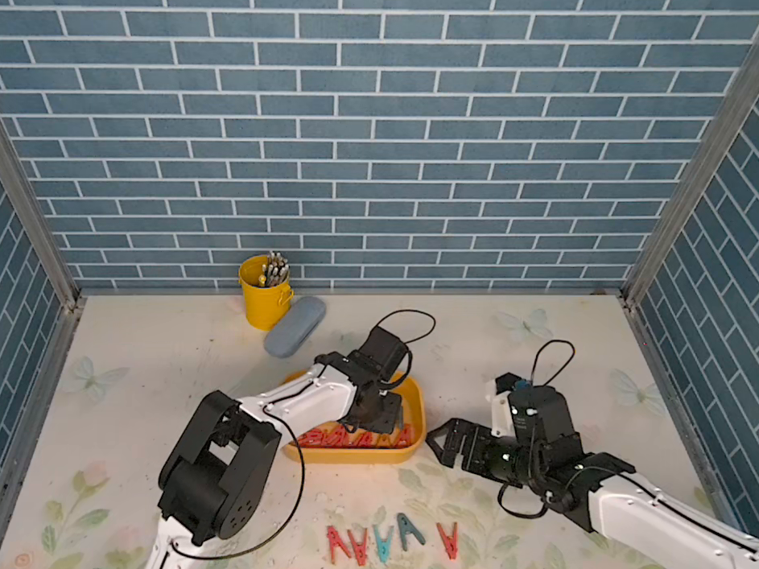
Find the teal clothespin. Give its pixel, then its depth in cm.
(406, 528), 90.6 cm
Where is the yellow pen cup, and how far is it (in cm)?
(268, 294), 110.4 cm
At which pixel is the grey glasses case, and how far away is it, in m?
(292, 331), 1.122 m
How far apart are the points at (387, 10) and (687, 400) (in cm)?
86.1
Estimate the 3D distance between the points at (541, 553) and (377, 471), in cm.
27.5
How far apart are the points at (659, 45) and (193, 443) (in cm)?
88.3
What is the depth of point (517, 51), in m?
0.888
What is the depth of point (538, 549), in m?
0.894
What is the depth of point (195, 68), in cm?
90.8
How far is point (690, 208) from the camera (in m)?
1.085
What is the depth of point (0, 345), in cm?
102.2
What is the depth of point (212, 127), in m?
0.985
